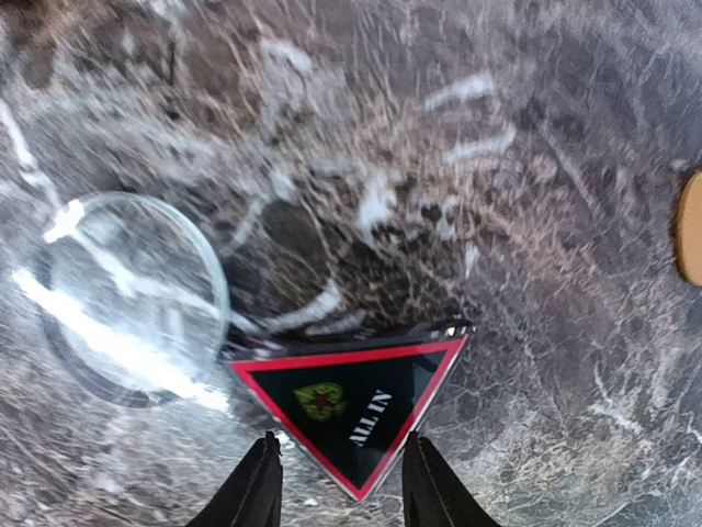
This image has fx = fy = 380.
[request] Which is nearer to us in this shot, the spot at pixel (375, 506) or the spot at pixel (110, 250)?
[reply] spot at pixel (110, 250)
[request] Estimate the camera's range to the spot at pixel (85, 469). Report lengths in centimeters.
[reply] 10.4
[request] How far away does the spot at pixel (44, 237) sit from the point where this was shot (centimeters)?
[reply] 9.0
[request] I'd like the distance from the camera to the spot at pixel (144, 167). Report lengths in centimeters.
[reply] 9.0
[request] How far apart, point to point, are the spot at pixel (396, 266) and the spot at pixel (44, 237) (centimeters)?
[reply] 10.6
[request] i need the depth for the spot at pixel (396, 266)
Report lengths in centimeters.
[reply] 10.0
[request] what is distance between the spot at pixel (85, 469) and the spot at pixel (110, 250)
Report lengths in centimeters.
[reply] 8.7
